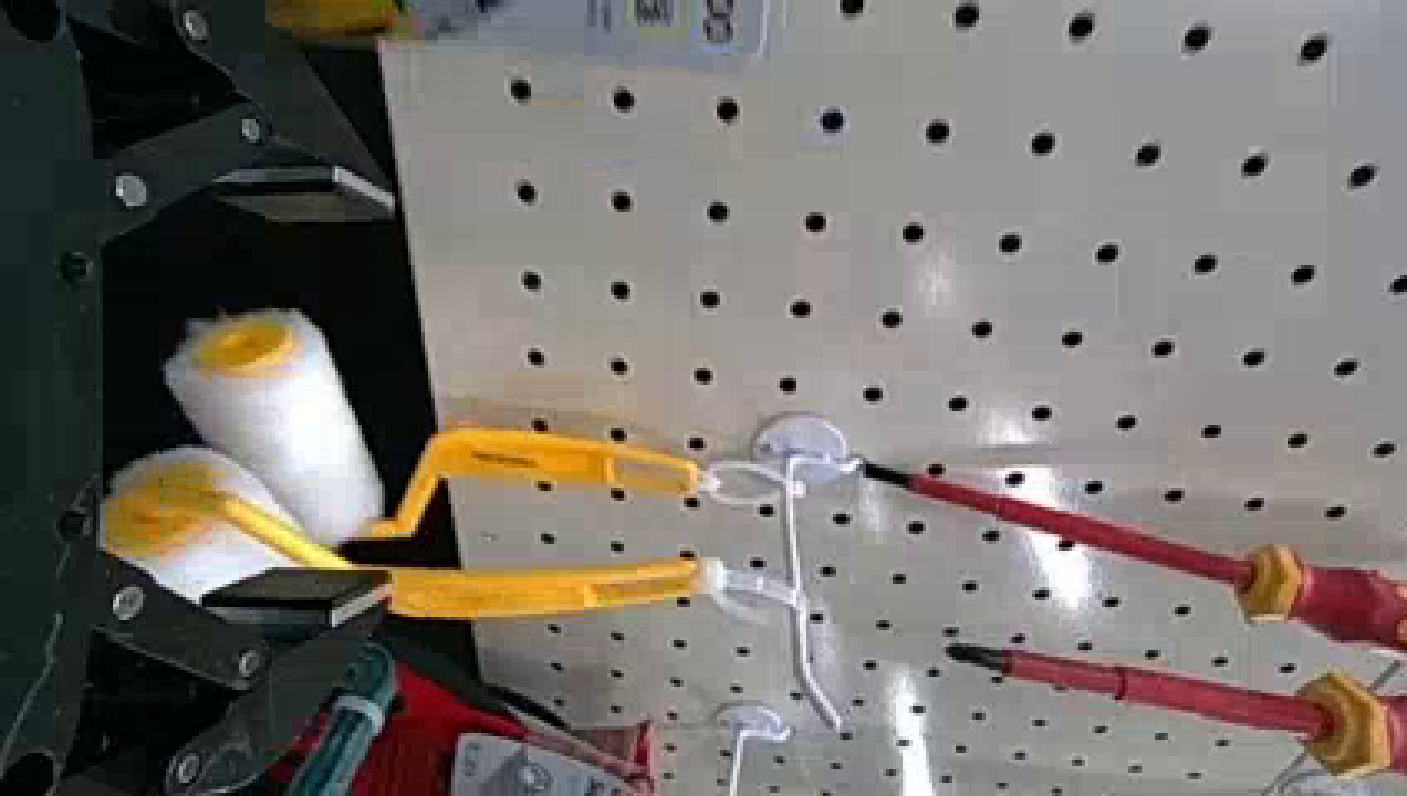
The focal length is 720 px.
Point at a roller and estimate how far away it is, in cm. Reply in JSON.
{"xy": [250, 373], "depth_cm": 21.1}
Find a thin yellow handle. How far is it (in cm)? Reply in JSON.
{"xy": [466, 452], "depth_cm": 24.8}
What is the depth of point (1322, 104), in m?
0.189
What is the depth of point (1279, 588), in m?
0.213
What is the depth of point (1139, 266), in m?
0.216
